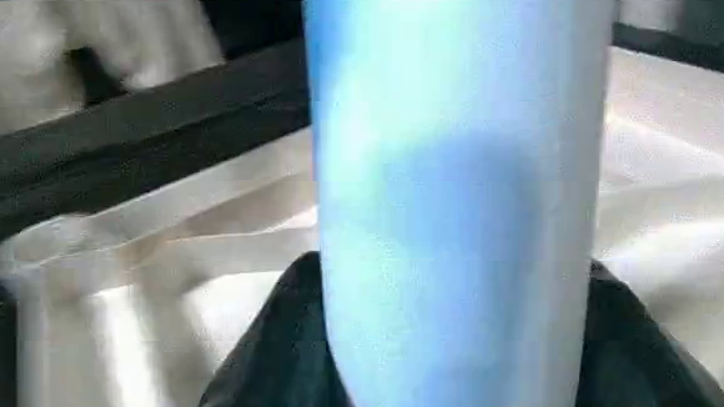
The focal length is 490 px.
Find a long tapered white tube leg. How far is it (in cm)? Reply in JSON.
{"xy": [458, 36], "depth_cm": 5.4}
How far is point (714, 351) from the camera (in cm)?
22.0
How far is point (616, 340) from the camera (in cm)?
7.3
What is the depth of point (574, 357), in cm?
7.4
